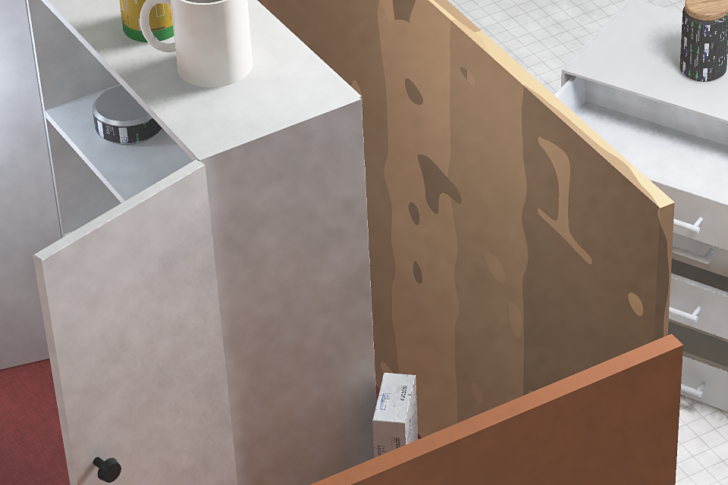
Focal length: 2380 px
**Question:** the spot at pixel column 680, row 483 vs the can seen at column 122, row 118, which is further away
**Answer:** The spot at pixel column 680, row 483.

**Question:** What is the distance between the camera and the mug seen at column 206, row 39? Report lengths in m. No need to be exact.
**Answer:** 2.6m.

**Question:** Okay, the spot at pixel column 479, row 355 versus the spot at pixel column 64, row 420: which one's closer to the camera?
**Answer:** The spot at pixel column 64, row 420.

